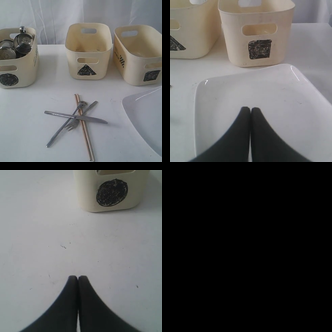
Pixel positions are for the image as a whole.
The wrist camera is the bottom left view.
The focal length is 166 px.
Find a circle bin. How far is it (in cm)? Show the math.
Position in the image: (85, 193)
Endpoints: (76, 191), (143, 191)
Size in pixels = 143 − 76 = 67 px
Actual size ≈ 14.8 cm
Distance from the camera = focal length × actual size / size in pixels = 166 × 14.8 / 67 = 36.7 cm
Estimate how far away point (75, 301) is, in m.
0.08
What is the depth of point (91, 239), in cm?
33.2
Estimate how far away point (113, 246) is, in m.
0.31
